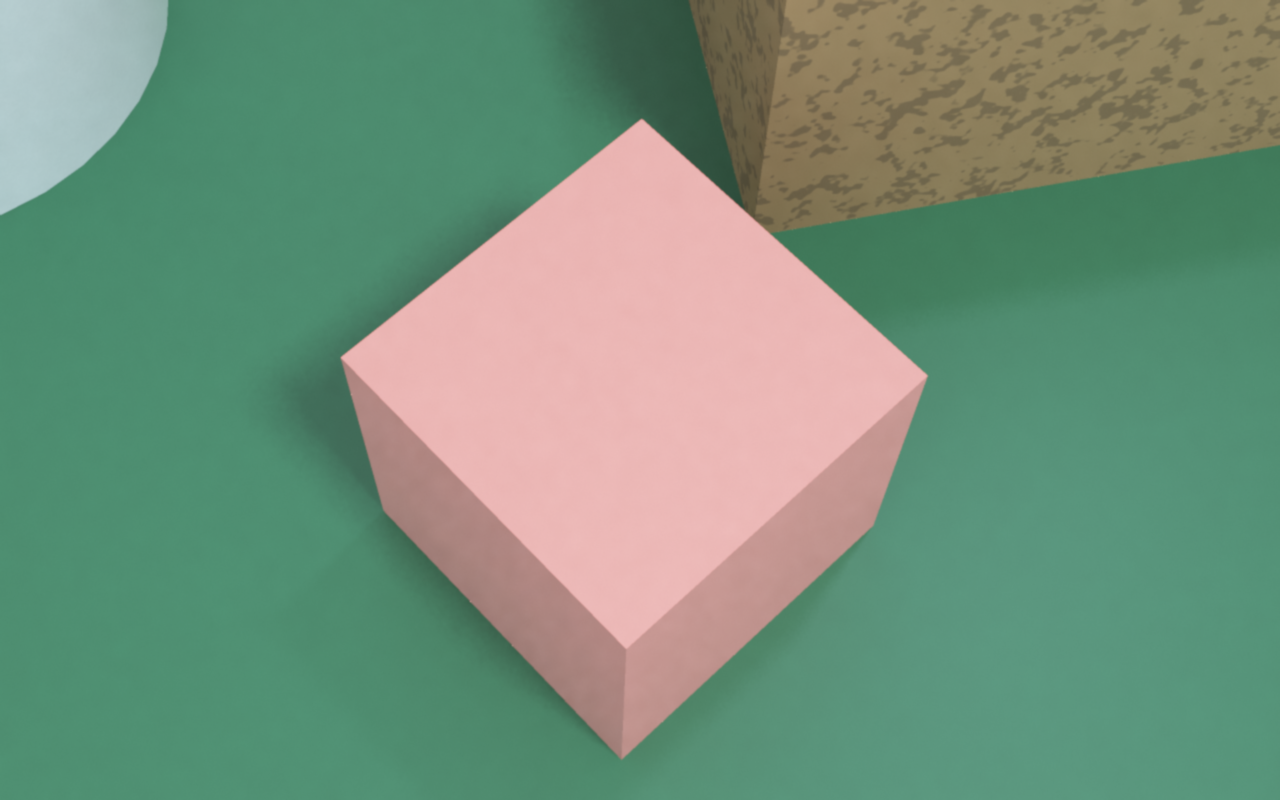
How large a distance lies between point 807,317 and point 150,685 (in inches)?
4.17

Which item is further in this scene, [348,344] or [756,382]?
[348,344]

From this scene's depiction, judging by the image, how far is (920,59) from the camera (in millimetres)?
259

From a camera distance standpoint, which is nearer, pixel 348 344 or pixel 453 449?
pixel 453 449

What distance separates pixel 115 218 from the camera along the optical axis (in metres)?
0.294

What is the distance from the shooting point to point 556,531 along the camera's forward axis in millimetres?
220

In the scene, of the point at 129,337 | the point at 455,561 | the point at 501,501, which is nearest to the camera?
the point at 501,501

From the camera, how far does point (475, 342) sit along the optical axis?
0.755ft

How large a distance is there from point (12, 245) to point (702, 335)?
0.122 m

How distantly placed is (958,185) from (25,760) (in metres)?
0.161

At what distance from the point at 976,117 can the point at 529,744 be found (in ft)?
0.363

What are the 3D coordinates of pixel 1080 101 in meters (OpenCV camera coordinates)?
(0.065, -0.044, 0.279)

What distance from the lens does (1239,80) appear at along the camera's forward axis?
28.3 cm

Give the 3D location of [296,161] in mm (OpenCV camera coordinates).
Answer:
(-54, -38, 299)

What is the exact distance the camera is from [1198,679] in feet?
0.873

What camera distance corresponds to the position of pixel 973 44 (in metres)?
0.259

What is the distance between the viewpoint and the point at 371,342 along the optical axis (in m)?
0.230
